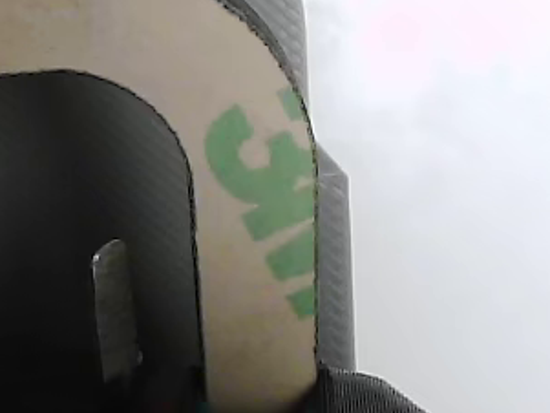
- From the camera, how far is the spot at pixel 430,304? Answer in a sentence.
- That's 23 centimeters.
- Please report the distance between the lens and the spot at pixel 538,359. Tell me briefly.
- Looks like 24 centimeters.
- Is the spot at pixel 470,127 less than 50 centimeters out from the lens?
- Yes.
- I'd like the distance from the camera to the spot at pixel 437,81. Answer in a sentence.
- It's about 22 centimeters away.
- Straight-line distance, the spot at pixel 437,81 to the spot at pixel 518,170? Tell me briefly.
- About 2 centimeters.
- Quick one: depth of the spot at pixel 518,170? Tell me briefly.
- Close to 23 centimeters.
